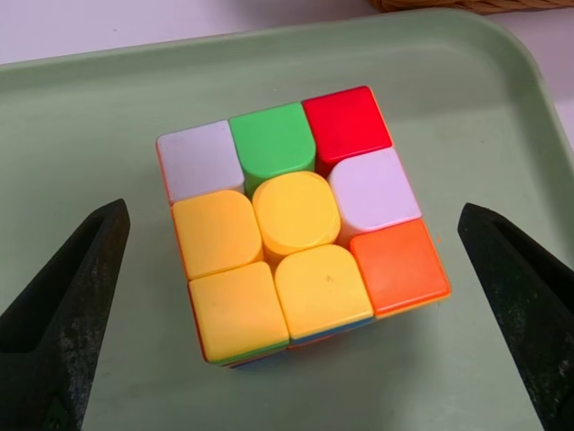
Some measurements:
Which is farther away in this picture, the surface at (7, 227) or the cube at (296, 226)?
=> The surface at (7, 227) lies farther out.
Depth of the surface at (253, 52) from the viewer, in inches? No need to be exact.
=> 7 in.
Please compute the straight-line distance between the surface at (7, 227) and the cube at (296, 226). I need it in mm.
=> approx 117 mm
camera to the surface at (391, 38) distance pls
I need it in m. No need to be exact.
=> 0.18 m from the camera.
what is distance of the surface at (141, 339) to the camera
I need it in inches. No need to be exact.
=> Around 6 in.
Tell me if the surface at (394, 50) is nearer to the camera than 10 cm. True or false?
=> False
